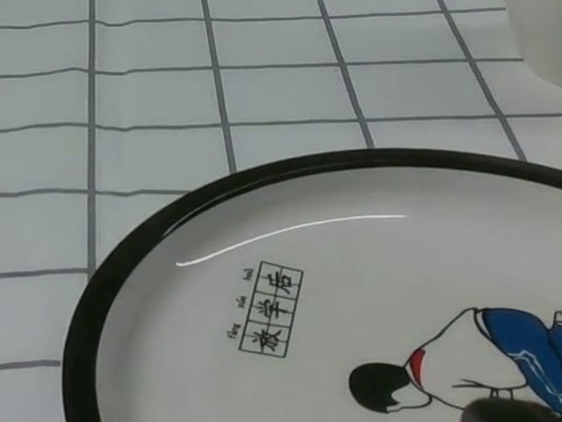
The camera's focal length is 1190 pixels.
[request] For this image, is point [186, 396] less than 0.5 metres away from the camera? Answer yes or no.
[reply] Yes
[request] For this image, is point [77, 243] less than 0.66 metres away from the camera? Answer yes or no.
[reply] Yes
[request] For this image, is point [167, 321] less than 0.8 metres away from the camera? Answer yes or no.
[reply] Yes
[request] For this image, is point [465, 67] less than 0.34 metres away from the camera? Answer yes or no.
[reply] No
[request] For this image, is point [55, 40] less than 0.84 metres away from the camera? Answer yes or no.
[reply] Yes
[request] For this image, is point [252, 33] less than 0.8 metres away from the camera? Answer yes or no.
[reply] Yes
